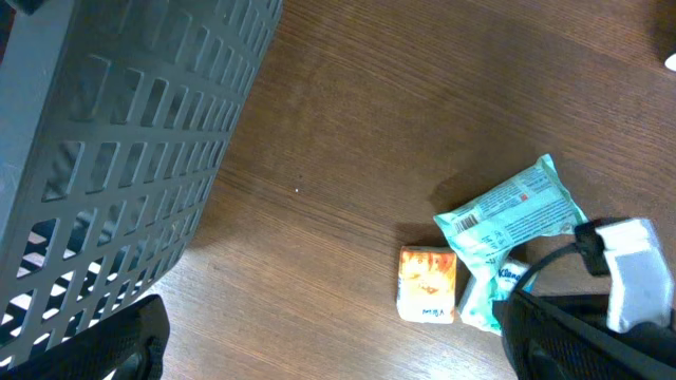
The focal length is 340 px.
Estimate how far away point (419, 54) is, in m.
0.349
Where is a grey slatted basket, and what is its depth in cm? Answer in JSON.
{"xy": [128, 72], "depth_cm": 15.2}
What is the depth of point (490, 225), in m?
0.322
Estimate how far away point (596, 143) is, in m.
0.342
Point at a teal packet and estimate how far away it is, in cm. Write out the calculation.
Location: (526, 210)
Endpoints: (456, 251), (565, 189)
Size in the image = √((565 - 456)² + (251 - 189)²) = 125 px
Actual size ≈ 11.4 cm
Depth = focal length · actual size / size in the image = 340 · 11.4 / 125 = 31.0 cm
